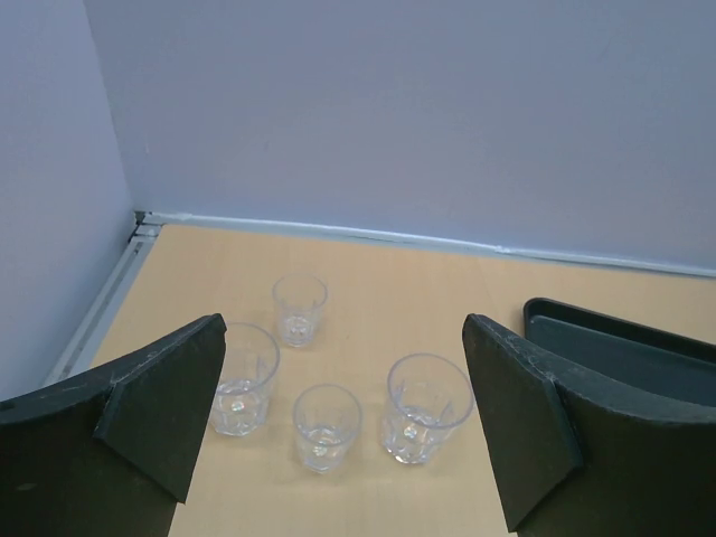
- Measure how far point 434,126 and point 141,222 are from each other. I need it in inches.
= 19.2
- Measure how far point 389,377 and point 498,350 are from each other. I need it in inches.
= 12.3
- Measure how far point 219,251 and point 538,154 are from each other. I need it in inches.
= 19.8
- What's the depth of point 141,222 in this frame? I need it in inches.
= 27.9
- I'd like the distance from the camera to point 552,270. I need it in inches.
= 28.9
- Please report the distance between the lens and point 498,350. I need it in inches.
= 4.6
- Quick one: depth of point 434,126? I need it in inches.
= 24.9
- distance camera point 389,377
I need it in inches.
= 16.5
